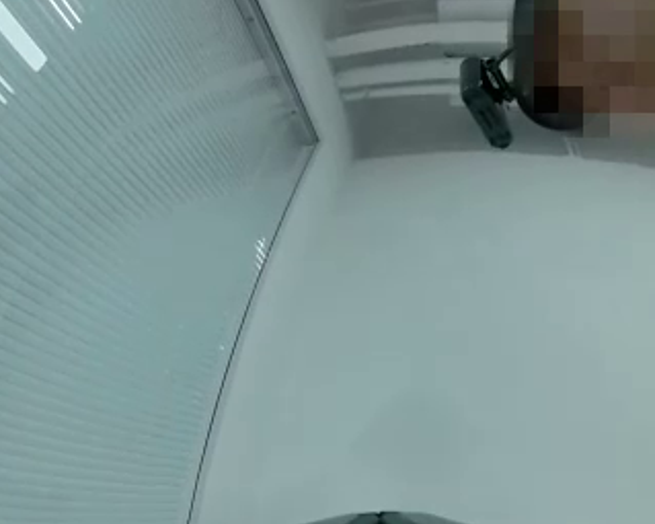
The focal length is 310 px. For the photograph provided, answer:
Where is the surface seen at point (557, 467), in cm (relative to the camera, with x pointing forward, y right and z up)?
(58.1, 63.8, -53.4)

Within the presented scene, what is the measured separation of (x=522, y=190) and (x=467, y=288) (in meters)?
0.585

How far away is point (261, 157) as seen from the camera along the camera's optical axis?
1.069 m

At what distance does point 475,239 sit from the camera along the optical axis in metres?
1.148

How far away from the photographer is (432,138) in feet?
5.389

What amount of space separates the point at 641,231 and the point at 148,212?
1.650 metres

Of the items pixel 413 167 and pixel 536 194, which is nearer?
pixel 536 194

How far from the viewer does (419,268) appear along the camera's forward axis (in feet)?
3.776

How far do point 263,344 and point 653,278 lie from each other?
1422 millimetres

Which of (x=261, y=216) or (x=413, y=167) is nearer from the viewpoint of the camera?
(x=261, y=216)

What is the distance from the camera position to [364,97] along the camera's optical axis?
154.5 centimetres

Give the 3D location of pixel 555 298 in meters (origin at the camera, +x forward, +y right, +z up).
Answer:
(0.889, 0.768, -0.085)

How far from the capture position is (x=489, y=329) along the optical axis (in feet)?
2.980

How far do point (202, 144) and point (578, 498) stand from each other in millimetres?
1402

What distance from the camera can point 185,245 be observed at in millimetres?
765

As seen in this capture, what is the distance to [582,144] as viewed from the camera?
4.296 feet

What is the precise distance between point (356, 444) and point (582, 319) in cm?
86.0

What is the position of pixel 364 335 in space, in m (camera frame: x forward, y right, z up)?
(1.053, 0.127, -0.254)

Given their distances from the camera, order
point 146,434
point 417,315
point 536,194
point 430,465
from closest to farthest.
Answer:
point 146,434, point 430,465, point 417,315, point 536,194

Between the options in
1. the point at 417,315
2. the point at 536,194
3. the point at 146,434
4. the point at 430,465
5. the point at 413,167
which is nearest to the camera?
the point at 146,434

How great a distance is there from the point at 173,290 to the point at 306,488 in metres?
0.697

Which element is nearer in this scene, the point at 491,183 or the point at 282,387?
the point at 282,387

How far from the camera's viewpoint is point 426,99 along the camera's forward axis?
6.162ft
